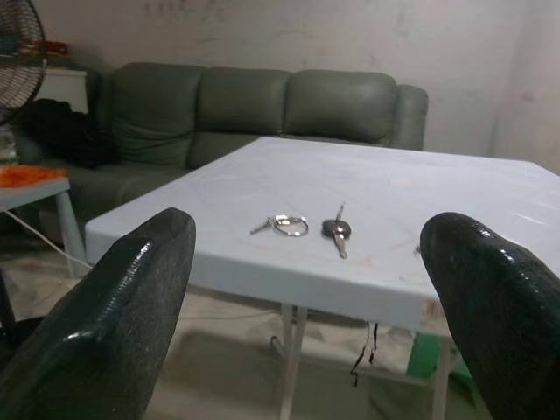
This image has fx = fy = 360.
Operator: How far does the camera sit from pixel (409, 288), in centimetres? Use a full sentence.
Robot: Measured from the camera, pixel (409, 288) is 30.6 cm away.
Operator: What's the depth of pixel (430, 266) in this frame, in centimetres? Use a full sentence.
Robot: The z-distance from the camera to pixel (430, 266) is 10.0 cm.
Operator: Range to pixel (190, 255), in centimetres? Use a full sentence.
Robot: From where the picture was taken, pixel (190, 255) is about 10.0 cm away.
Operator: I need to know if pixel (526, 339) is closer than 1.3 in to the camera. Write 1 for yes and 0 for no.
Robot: 0
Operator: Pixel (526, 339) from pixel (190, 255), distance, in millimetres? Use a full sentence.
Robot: Between pixel (526, 339) and pixel (190, 255), the distance is 78 mm.
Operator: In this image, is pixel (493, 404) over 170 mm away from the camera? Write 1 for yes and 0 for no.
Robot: 0
